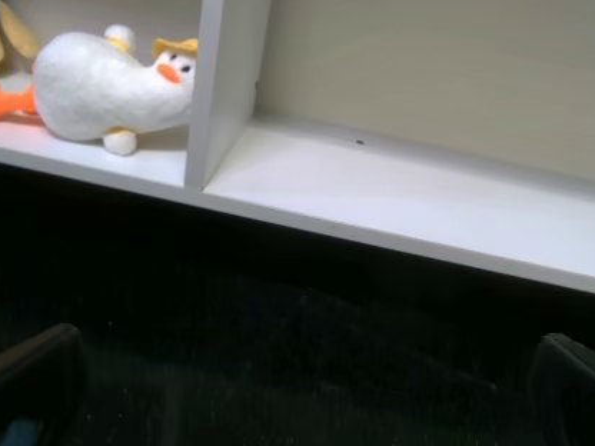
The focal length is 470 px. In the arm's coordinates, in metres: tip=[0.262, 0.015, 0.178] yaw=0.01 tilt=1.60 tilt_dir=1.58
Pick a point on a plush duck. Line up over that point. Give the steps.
Plush duck: pixel (106, 97)
Going straight down, the gripper lands: below the picture
Offset right in the picture ~ -0.138 m
Offset up in the picture ~ 0.237 m
Picture right, in the arm's axes = (cos(yaw), sin(yaw)) = (cos(0.01), sin(0.01)) = (1.000, 0.010)
Picture up, in the arm's axes = (-sin(yaw), cos(yaw)) = (-0.010, 1.000)
Move = offset right * picture right + offset up * picture up = -0.138 * (1.000, 0.010) + 0.237 * (-0.010, 1.000) = (-0.140, 0.236) m
Goal = tip + move = (0.262, 0.015) + (-0.140, 0.236) = (0.122, 0.251) m
Length of the move = sqrt((-0.140)**2 + 0.236**2) = 0.274 m
Lined up to begin with (within 0.02 m)? 0.274 >= 0.02, so no
